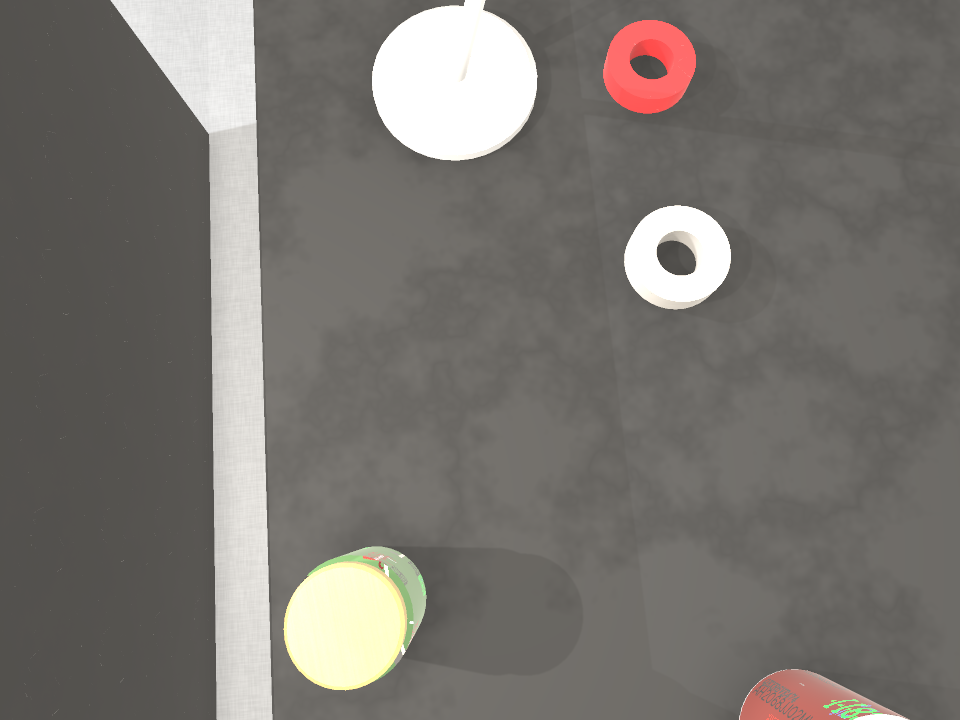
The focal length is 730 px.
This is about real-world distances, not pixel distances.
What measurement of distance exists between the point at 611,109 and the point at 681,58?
0.059 metres

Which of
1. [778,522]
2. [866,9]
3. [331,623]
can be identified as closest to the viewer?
[331,623]

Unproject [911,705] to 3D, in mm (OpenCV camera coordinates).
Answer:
(268, 215, 455)

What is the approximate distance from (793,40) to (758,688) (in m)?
0.454

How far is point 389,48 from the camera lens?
1.727ft

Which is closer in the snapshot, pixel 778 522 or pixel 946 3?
pixel 778 522

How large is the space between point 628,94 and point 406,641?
390 mm

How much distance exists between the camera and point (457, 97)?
519mm

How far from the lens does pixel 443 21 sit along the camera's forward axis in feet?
1.741

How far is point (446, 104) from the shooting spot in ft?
1.698

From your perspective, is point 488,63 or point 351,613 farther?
point 488,63

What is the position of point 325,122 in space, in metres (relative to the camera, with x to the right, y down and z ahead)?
(-0.113, -0.173, 0.535)

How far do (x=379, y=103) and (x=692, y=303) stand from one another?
0.260m

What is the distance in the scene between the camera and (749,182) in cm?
52.4

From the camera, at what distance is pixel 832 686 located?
1.351ft

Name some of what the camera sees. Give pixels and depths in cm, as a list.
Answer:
- jar (354,617): 35.9 cm

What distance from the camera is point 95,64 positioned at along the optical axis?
953mm

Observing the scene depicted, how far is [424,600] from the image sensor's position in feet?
1.473
